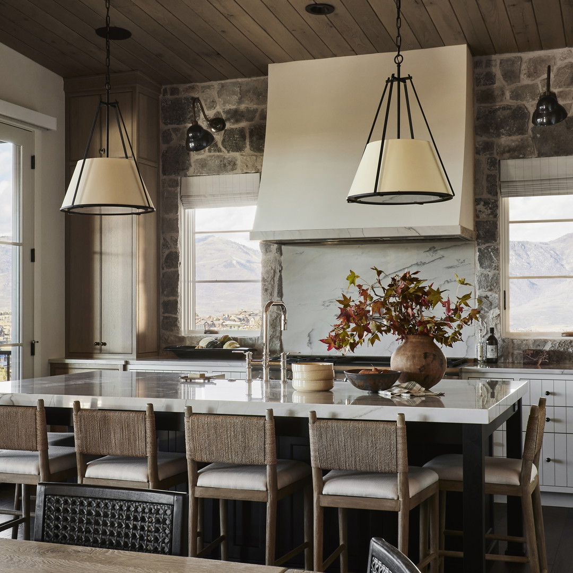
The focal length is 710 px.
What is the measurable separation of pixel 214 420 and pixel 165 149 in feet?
12.4

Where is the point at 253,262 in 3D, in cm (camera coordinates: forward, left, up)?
(581, 27, 19)

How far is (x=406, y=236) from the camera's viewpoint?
15.4ft

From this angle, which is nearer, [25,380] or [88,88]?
[25,380]

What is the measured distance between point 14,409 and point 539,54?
420 cm

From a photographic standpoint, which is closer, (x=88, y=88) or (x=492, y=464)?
(x=492, y=464)

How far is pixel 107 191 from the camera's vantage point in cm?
318

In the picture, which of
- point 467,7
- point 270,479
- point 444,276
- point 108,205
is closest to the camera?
point 270,479

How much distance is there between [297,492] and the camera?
314 cm

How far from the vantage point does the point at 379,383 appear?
2877 millimetres

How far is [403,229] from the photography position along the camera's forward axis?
468 centimetres

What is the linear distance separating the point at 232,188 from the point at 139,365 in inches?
62.5

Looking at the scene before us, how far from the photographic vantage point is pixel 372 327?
3.00 meters

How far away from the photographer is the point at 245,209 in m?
5.82

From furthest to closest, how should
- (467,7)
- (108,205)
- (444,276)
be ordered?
(444,276) > (467,7) > (108,205)

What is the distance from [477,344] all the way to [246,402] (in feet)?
9.17

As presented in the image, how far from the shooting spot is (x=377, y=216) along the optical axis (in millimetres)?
4809

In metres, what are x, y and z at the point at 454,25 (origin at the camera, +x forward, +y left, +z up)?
(4.59, -1.08, 1.68)

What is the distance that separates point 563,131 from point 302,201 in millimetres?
1875

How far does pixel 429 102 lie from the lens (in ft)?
16.0

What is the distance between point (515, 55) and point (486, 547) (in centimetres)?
344

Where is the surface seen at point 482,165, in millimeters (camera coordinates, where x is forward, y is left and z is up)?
(5137, -1410, 872)

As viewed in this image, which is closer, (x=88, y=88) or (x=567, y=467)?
(x=567, y=467)
